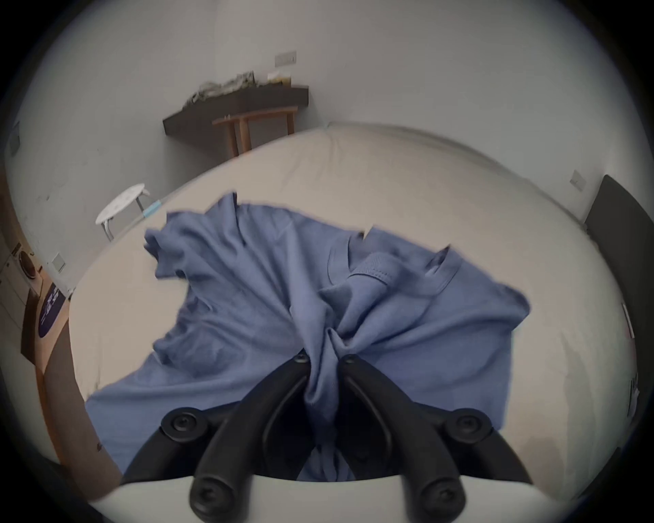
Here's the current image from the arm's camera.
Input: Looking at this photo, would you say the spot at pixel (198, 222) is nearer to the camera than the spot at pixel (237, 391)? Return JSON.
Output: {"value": false}
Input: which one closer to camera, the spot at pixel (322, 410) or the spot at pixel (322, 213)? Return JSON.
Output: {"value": "spot at pixel (322, 410)"}
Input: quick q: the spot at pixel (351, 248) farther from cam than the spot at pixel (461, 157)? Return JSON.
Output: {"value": false}
